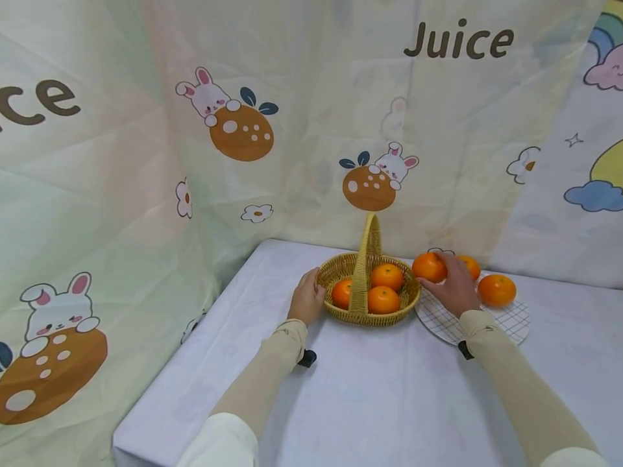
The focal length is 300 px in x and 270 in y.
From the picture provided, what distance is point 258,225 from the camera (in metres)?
0.898

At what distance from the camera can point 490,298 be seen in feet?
2.122

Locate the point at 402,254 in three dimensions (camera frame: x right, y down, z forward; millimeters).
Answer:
(254, 65, 820)

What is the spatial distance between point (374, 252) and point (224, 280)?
0.424 meters

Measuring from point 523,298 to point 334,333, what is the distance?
1.488 ft

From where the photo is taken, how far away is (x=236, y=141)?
2.204ft

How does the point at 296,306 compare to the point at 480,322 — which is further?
the point at 296,306

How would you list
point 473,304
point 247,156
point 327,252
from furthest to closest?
point 327,252
point 247,156
point 473,304

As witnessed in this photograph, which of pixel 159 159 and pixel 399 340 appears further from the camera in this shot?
pixel 399 340

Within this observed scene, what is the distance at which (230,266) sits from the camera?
2.917 feet

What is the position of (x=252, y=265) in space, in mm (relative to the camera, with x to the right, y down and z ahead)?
(-161, 98, 856)

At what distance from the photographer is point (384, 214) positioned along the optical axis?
29.56 inches

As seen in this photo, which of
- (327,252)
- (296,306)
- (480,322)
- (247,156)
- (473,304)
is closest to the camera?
(480,322)

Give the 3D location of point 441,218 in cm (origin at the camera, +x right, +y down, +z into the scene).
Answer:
(31.3, -4.0, 70.1)

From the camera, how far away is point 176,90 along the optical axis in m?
0.591

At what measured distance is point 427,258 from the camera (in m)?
0.625

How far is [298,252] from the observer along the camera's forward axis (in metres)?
0.875

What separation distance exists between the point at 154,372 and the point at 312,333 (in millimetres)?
315

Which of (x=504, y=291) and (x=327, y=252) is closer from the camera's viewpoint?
(x=504, y=291)

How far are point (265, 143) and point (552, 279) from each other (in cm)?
80.5

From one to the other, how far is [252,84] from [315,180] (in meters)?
0.268

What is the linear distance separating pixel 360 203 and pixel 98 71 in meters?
0.542

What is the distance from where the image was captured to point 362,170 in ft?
2.272
